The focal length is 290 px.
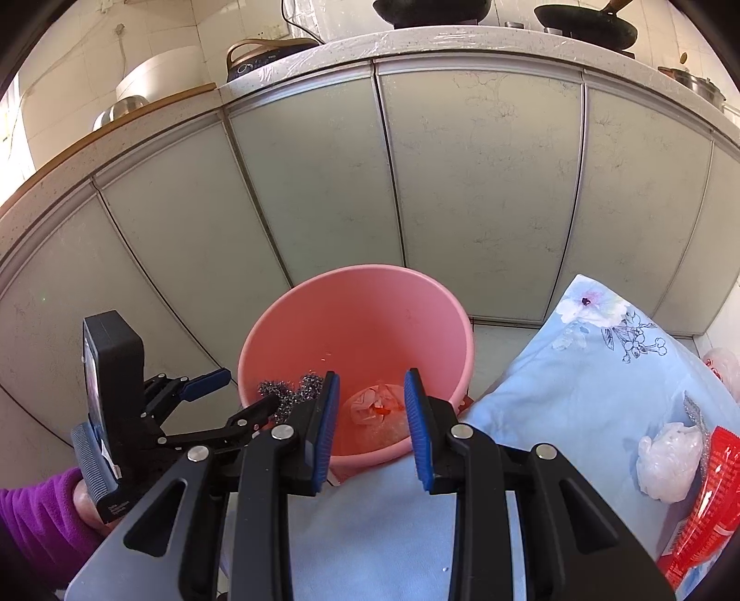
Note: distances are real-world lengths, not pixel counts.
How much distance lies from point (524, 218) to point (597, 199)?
182 mm

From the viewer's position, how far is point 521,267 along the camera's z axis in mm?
618

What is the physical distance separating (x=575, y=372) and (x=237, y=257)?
718 mm

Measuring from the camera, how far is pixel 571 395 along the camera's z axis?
0.18 m

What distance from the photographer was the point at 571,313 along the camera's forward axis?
0.774 ft

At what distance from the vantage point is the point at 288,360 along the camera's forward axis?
0.33 m

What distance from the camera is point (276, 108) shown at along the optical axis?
490 millimetres

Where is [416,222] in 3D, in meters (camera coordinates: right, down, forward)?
(0.104, -0.186, 0.622)

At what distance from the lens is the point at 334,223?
68.5cm

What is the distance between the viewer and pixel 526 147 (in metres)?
0.42

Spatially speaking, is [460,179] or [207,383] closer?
[207,383]

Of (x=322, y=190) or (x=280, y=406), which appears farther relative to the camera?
(x=322, y=190)

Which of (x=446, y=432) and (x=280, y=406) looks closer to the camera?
(x=446, y=432)

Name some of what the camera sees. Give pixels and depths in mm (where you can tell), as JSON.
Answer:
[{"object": "red packet", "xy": [703, 499]}, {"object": "crumpled white plastic bag", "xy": [666, 462]}, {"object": "crumpled pale wrapper", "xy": [374, 407]}, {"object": "blue cloth", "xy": [577, 393], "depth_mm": 180}]

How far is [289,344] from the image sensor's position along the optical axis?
1.080ft

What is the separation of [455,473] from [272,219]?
775 mm

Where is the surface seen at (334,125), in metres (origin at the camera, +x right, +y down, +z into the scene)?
(-0.074, -0.369, 0.500)

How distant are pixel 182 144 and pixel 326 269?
521mm
